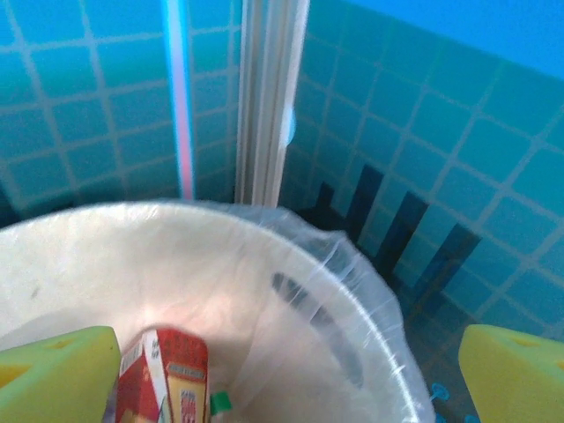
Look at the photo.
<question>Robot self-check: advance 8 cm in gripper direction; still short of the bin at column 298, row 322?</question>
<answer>Yes.</answer>
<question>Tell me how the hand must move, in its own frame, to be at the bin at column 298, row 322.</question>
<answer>Right: 0.8 cm / down: 9.5 cm / forward: 10.8 cm.</answer>
